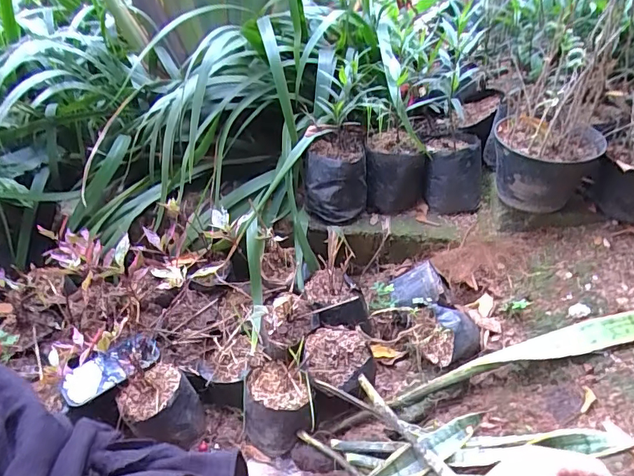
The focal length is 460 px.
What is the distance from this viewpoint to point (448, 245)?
0.905 meters

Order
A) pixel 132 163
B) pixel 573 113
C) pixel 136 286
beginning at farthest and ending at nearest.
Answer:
pixel 132 163, pixel 136 286, pixel 573 113

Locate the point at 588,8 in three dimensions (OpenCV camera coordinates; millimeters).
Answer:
(412, -349, 697)

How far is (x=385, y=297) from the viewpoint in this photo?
88.3cm

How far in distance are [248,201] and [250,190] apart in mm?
84

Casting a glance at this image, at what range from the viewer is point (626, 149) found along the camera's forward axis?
2.673 feet

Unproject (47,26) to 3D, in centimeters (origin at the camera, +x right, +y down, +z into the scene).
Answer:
(-73.5, -57.6, 125.4)

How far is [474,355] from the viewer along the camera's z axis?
73.6 centimetres

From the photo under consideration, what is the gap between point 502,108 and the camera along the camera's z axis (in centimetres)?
92.0

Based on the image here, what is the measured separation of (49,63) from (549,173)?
3.604 feet

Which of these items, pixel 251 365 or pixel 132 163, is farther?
pixel 132 163

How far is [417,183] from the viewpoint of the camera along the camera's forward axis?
92.2 centimetres

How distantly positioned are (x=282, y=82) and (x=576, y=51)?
511 millimetres

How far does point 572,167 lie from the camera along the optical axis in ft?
2.500

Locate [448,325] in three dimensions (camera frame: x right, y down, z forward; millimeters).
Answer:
(213, 141, 742)

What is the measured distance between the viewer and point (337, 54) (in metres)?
1.015

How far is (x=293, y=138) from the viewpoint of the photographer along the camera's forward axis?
0.925 meters

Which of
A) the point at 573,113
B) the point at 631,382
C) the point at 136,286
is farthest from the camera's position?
the point at 136,286

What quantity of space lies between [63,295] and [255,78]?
577 millimetres

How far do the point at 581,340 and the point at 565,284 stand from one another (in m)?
0.114

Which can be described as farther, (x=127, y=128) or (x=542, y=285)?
(x=127, y=128)

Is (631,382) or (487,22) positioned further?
(487,22)

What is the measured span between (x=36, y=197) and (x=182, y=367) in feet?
1.563
